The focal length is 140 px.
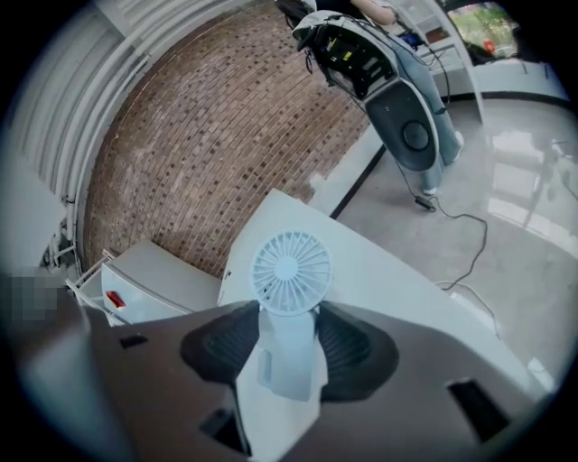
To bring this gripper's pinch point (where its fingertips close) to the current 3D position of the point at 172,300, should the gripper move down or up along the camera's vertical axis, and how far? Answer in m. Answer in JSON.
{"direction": "down", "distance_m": 0.419}

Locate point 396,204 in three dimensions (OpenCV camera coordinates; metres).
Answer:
(0.849, -0.227, 0.932)

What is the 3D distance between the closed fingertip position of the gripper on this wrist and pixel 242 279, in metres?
0.417

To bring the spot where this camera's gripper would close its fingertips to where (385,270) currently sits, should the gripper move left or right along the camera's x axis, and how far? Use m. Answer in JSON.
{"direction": "right", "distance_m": 0.112}

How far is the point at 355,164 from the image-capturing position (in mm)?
1320

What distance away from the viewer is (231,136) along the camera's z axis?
3.113 ft

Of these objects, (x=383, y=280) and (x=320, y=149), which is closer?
(x=383, y=280)

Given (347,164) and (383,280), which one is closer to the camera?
(383,280)

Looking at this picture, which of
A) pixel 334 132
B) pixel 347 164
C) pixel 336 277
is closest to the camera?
pixel 336 277

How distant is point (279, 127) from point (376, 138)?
114.5 cm

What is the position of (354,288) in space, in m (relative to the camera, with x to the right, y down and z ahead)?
(0.076, 0.067, 0.149)

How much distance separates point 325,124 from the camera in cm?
110.5

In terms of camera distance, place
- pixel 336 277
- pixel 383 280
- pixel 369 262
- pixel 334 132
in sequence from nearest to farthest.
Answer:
pixel 383 280, pixel 369 262, pixel 336 277, pixel 334 132

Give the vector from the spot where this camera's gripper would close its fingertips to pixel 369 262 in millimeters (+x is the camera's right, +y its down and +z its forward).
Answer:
(104, -17, 45)

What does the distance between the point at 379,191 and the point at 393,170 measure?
0.978ft

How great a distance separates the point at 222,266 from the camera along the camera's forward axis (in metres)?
1.325

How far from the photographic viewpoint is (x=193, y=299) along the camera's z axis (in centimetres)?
86.1

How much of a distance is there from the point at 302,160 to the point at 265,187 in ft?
1.432

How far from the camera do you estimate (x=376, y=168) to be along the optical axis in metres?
1.317

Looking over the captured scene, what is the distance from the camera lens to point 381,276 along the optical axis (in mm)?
131

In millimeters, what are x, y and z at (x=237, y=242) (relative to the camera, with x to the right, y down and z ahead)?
(-414, 76, 1012)

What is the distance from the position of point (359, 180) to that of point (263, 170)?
104.0cm

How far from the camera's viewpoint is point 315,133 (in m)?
1.121

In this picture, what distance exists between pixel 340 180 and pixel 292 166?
0.532 meters

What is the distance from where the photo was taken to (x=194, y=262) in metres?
1.218

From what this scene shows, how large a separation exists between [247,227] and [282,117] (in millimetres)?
1007

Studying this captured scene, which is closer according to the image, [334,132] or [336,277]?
[336,277]
